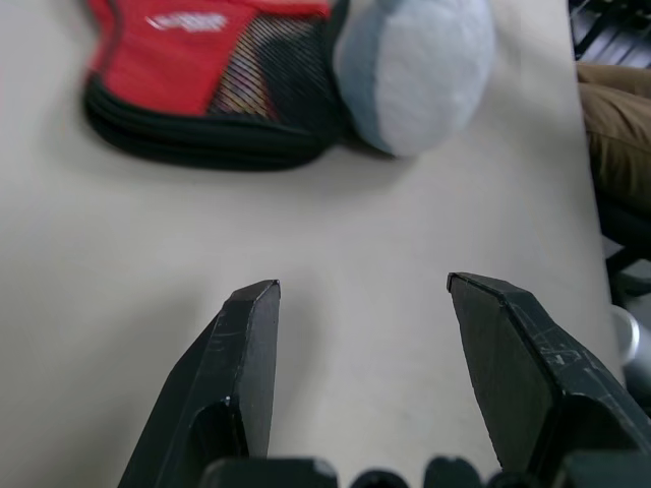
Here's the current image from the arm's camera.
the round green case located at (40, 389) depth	not in this picture
